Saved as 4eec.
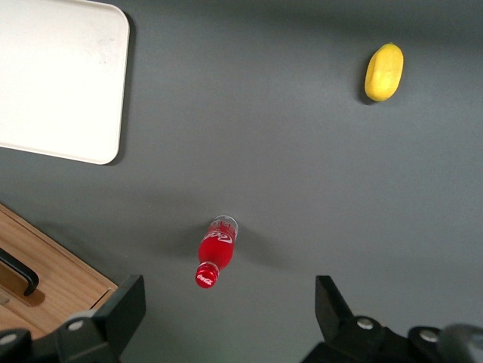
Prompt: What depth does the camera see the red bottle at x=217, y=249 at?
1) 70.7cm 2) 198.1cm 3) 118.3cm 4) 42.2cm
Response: 4)

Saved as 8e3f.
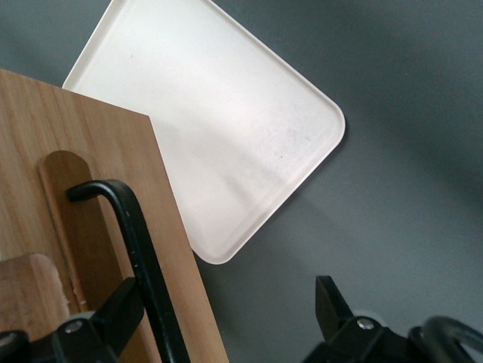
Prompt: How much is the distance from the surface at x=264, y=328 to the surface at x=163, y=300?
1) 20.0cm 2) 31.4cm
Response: 2)

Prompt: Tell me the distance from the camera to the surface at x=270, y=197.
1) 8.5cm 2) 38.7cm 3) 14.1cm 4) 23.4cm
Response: 2)

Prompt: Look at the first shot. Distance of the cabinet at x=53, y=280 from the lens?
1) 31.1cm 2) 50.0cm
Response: 2)

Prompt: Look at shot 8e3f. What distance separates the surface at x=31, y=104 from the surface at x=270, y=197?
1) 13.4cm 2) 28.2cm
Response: 2)

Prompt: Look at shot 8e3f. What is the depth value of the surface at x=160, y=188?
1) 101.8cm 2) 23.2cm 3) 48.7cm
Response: 2)

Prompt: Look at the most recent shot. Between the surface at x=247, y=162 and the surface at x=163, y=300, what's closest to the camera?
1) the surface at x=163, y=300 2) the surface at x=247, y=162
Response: 1)

